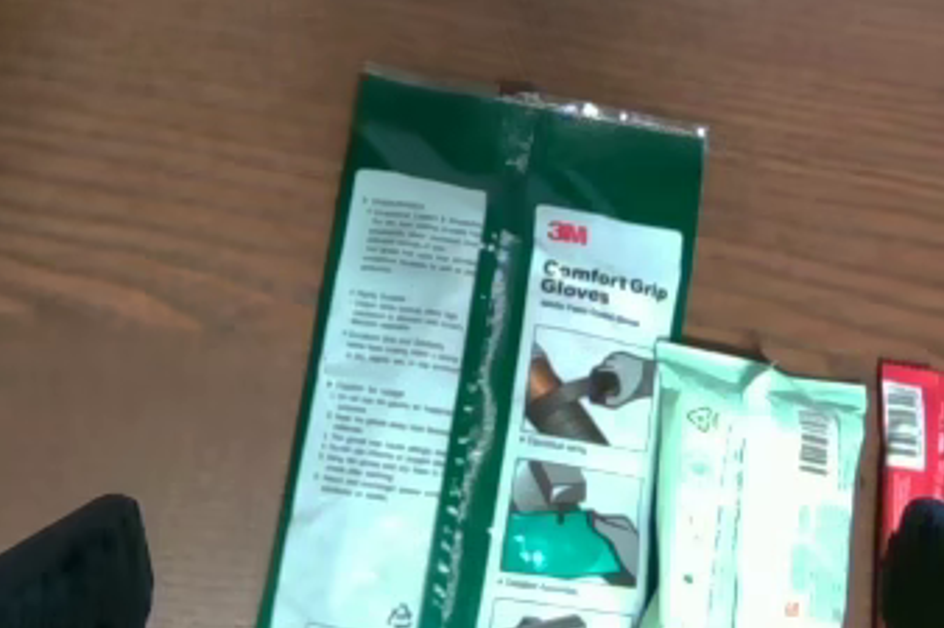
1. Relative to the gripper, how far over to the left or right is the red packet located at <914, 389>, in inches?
right by 6.3 inches
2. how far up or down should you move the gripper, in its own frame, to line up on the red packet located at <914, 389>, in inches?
down by 5.6 inches
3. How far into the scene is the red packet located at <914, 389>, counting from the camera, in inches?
14.0 inches
